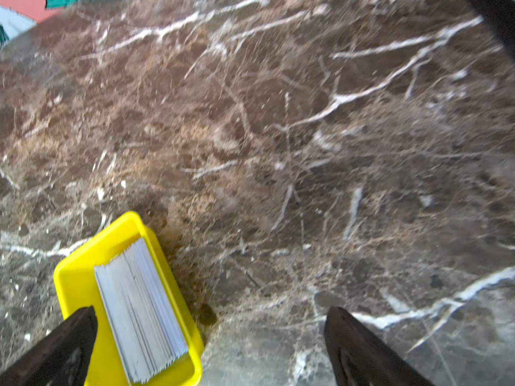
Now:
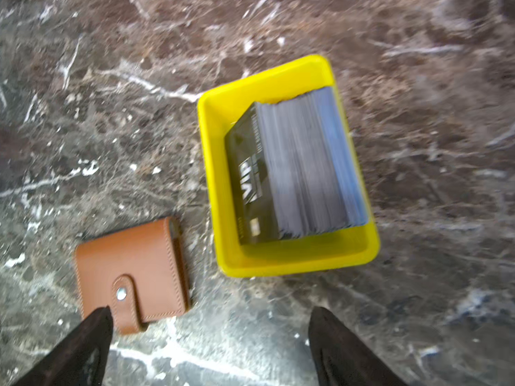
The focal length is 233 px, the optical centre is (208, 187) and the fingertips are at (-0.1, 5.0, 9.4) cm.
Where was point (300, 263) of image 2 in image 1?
out of view
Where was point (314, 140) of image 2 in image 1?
[140, 287]
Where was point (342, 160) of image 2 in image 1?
[160, 300]
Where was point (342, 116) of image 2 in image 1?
[155, 259]
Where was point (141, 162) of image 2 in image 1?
[33, 329]
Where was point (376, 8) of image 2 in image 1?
[179, 143]
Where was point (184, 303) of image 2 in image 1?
out of view
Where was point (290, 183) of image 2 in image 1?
[131, 333]
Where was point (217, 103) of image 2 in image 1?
[73, 267]
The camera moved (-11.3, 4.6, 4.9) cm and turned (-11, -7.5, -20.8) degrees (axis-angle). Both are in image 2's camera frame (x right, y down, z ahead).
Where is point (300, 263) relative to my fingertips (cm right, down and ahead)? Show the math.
Match in image 1: out of view, so can't triangulate
Estimated depth ≈ 14.0 cm
Right of the camera ≈ 5.5 cm
Down from the camera ≈ 4.3 cm
From the fingertips = (right, down, depth) − fingertips = (5.5, 4.3, 14.0) − (-0.1, 5.0, 9.4) = (5.6, -0.7, 4.6) cm
Between the fingers? no
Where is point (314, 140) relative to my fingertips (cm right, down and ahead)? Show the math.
Match in image 1: (140, 287)
Lens distortion: small
Without the rotation = (140, 287) rotated by (11, 7.5, 20.8) degrees = (154, 214)
Disparity in x = 154 − 314 = -160 px
Pixels from centre = 154 − 208 = -54 px
Depth = (focal length × move right − pixels from centre × move ahead) ÷ disparity = (233 × (-11.3) − (-54) × 4.9) ÷ (-160) = (-2632.9 − (-264.6)) ÷ (-160) = -2368.3 ÷ (-160) = 14.8 cm
Right of the camera ≈ 6.8 cm
Down from the camera ≈ -2.8 cm
From the fingertips = (right, down, depth) − fingertips = (6.8, -2.8, 14.8) − (-0.1, 5.0, 9.4) = (6.9, -7.8, 5.4) cm
Between the fingers? no
